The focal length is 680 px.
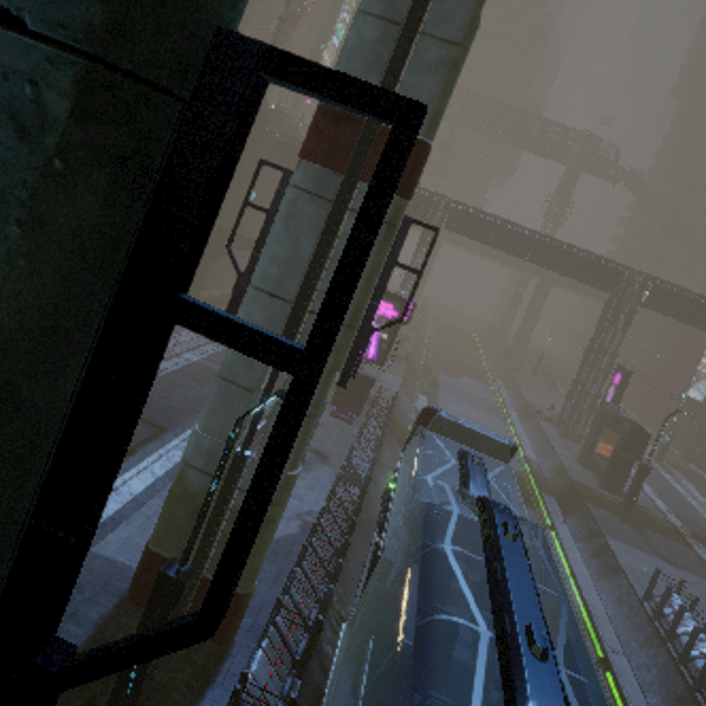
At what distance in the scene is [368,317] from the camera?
12.7 m

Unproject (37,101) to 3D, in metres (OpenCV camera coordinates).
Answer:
(-0.89, -0.71, 1.82)

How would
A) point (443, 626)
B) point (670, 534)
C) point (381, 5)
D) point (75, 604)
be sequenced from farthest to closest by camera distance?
point (670, 534)
point (75, 604)
point (381, 5)
point (443, 626)

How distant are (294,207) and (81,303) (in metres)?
10.5

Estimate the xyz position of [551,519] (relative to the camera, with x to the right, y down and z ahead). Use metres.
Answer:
(8.49, 6.89, 30.84)

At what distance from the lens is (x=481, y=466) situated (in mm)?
15215

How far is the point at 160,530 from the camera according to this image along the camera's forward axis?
13.5 meters

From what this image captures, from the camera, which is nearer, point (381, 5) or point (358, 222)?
point (358, 222)

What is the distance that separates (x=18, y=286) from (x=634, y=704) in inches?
820

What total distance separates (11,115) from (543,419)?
168 feet

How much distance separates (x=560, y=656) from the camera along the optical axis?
26.5ft

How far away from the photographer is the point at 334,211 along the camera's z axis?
1203 centimetres

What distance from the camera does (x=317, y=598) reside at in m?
16.2

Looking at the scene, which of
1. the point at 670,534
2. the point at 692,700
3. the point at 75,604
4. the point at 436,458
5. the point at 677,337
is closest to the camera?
the point at 75,604

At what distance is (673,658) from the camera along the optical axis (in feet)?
71.2

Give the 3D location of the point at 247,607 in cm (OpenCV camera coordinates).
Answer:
(-206, 477, 1401)

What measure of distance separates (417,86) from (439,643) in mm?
8693

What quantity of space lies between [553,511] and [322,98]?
32.1 m

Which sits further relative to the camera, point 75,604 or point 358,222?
point 75,604

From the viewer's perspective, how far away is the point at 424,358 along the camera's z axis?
6208 cm

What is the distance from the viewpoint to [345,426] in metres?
30.2

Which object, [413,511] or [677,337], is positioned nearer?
[413,511]

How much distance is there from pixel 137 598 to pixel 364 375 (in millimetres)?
17566
